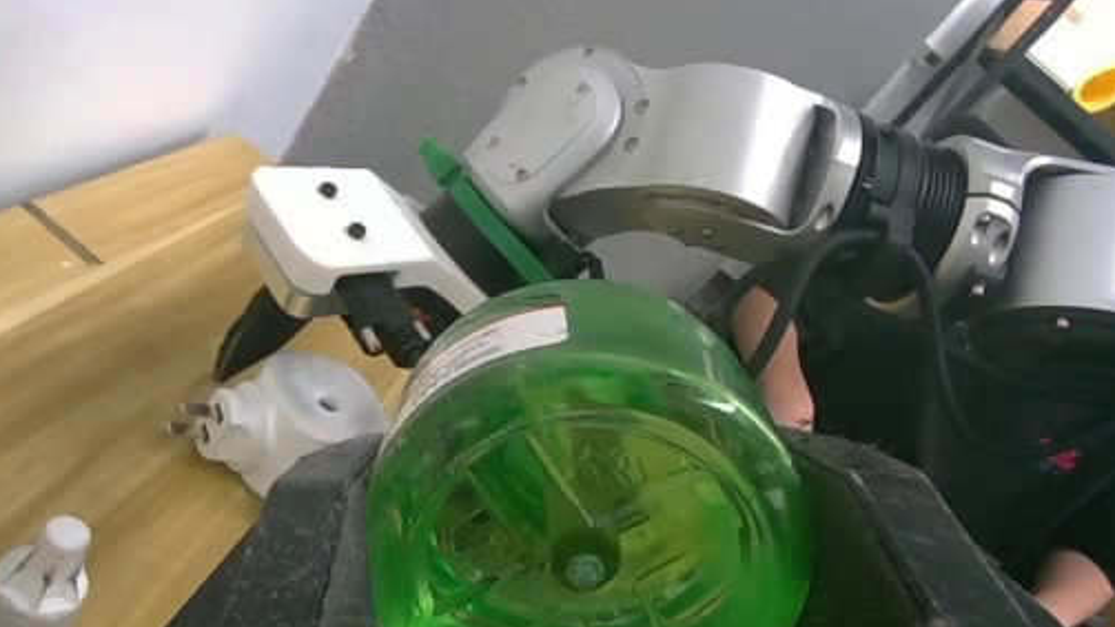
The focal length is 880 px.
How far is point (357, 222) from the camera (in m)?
0.286
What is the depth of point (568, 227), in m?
0.311
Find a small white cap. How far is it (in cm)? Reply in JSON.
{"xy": [32, 597], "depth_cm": 23.9}
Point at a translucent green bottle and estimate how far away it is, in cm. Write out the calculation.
Location: (588, 526)
Opposite edges: (371, 510), (803, 510)
Apparent size = 803 - 371 = 432 px
Physical size ≈ 4.2 cm
Distance = focal length × physical size / apparent size = 880 × 4.2 / 432 = 8.6 cm
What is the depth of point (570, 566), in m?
0.088
